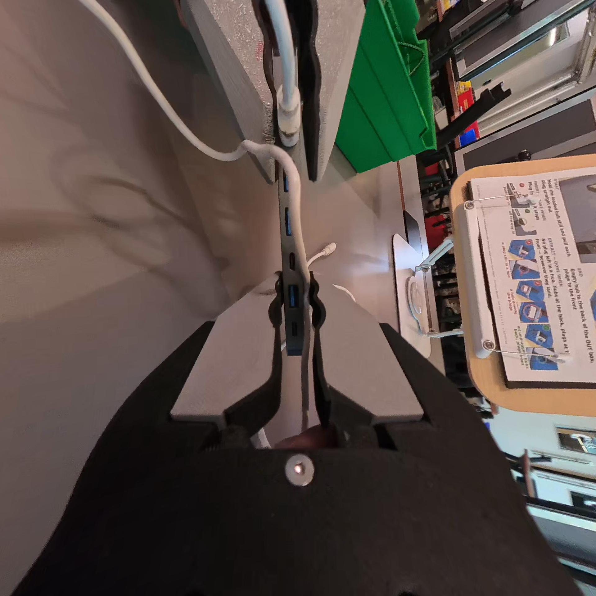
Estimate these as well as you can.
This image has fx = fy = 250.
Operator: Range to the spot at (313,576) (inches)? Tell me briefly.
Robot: From the viewpoint of this photo, the spot at (313,576) is 1.5in away.
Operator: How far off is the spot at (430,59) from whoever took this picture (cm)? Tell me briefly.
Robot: The distance between the lens and the spot at (430,59) is 83.0cm.
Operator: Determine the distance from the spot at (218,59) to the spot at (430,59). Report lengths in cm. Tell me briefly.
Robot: The direct distance between the spot at (218,59) and the spot at (430,59) works out to 112.8cm.
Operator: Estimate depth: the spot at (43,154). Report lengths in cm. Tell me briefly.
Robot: Seen from the camera, the spot at (43,154) lies at a depth of 11.2cm.
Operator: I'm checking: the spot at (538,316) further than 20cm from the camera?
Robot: yes
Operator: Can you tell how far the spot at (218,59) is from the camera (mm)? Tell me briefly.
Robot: The range from the camera to the spot at (218,59) is 88mm.
